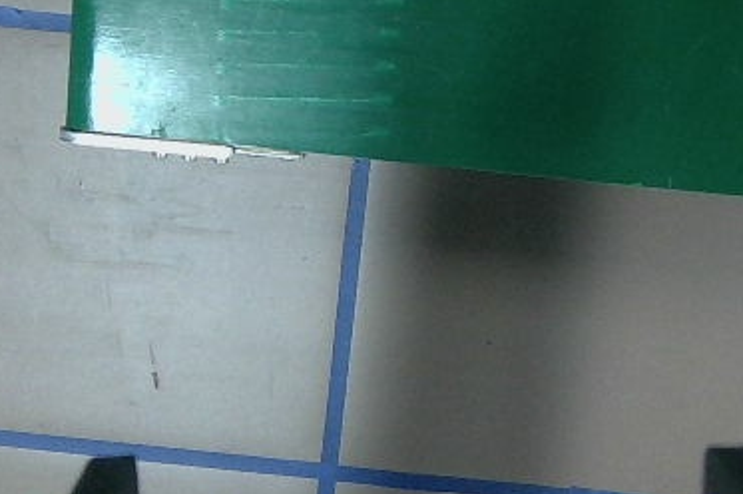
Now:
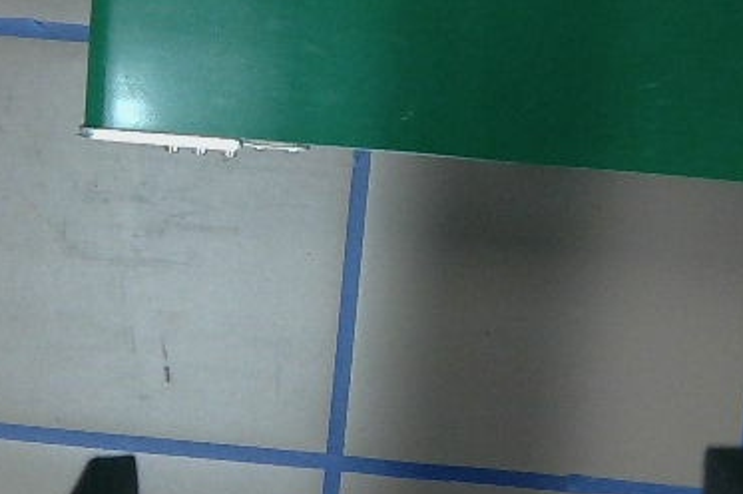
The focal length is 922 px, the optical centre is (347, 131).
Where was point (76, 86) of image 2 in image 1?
[58, 80]
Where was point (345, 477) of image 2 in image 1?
[339, 486]
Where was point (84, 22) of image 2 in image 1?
[66, 12]
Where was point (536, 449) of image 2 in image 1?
[537, 460]
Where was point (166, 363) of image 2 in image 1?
[154, 369]
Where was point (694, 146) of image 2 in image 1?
[715, 161]
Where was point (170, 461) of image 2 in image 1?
[159, 468]
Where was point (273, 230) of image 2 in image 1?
[267, 233]
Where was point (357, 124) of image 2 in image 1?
[351, 131]
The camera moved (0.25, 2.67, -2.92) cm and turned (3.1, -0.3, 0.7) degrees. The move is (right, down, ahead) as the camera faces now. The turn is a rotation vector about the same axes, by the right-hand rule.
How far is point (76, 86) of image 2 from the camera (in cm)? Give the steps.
In image 1: (58, 80)
Lens distortion: small
With the camera's turn undone = (58, 80) rotated by (-3.1, 0.3, -0.7) degrees = (63, 133)
Shift in y = 133 - 86 = 47 px
Pixels from centre = 133 - 131 = 2 px
Depth = (focal length · move down - pixels from centre · move ahead) / shift = (922 · 2.67 - 2 · (-2.92)) / 47 = (2461.74 - (-5.84)) / 47 = 2467.58 / 47 = 52.5 cm
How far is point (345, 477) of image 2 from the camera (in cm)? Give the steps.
In image 1: (339, 486)
Lens distortion: small
With the camera's turn undone = (339, 486) rotated by (-3.1, 0.3, -0.7) degrees = (348, 545)
Shift in y = 545 - 477 = 68 px
Pixels from centre = 545 - 131 = 414 px
Depth = (focal length · move down - pixels from centre · move ahead) / shift = (922 · 2.67 - 414 · (-2.92)) / 68 = (2461.74 - (-1208.88)) / 68 = 3670.62 / 68 = 54.0 cm
